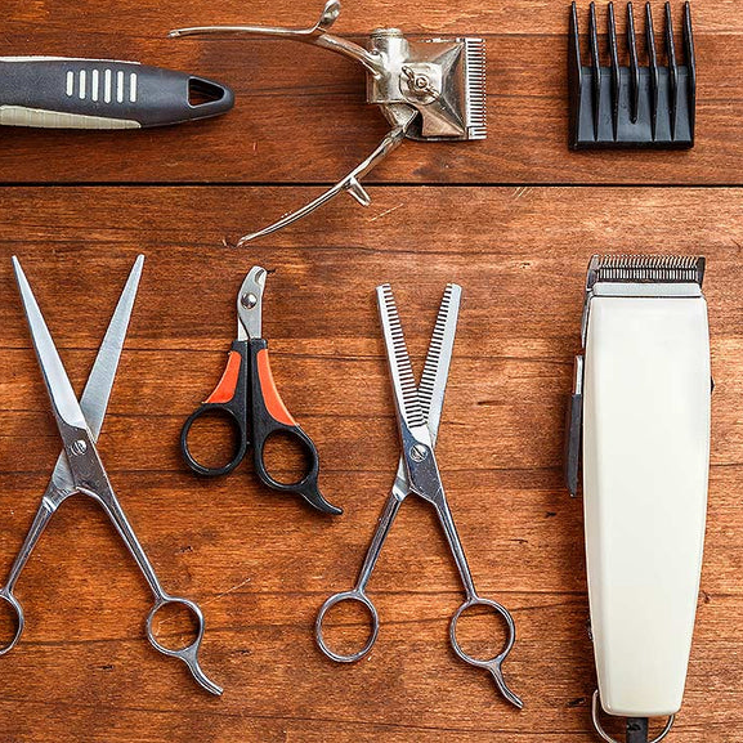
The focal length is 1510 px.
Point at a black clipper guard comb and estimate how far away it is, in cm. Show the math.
Position in the image: (631, 86)
Opposite edges: (600, 146), (688, 1)
Size in pixels = √((688 - 600)² + (146 - 1)²) = 170 px
True size ≈ 6.8 cm
Distance = focal length · true size / size in pixels = 1510 · 6.8 / 170 = 60.4 cm
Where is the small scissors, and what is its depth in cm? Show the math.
Position in the image: (85, 470)
Opposite edges: (14, 256), (161, 652)
Size in pixels = √((161 - 14)² + (652 - 256)²) = 422 px
True size ≈ 16.6 cm
Distance = focal length · true size / size in pixels = 1510 · 16.6 / 422 = 59.4 cm
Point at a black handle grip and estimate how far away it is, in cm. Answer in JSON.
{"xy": [66, 92], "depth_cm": 58.8}
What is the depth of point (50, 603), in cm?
60.1
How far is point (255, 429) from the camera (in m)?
0.593
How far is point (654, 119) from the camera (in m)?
0.604
